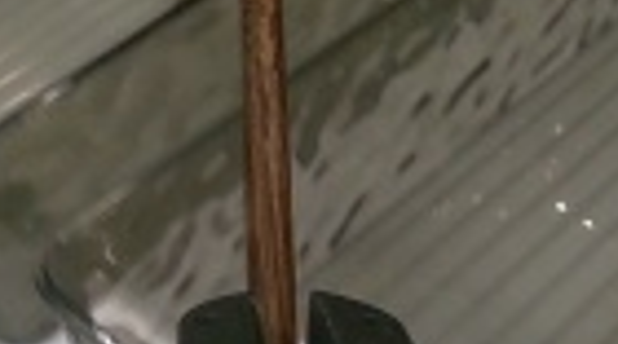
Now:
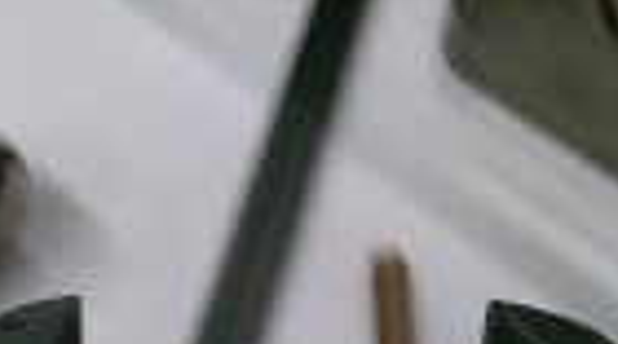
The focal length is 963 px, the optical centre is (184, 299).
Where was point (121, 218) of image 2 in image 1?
out of view
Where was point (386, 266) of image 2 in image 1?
out of view
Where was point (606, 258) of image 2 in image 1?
out of view
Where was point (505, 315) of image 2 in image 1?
on the gripper
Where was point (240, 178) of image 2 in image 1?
out of view
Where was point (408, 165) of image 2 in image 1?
out of view
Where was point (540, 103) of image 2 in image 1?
out of view
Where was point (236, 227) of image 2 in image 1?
out of view
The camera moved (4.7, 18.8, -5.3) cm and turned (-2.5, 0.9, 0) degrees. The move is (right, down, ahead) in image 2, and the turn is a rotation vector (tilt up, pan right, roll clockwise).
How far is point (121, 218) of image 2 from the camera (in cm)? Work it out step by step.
Same point in image 1: out of view, so can't triangulate
Depth ≈ 19.7 cm
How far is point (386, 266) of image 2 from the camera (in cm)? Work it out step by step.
Same point in image 1: out of view, so can't triangulate
Depth ≈ 18.0 cm
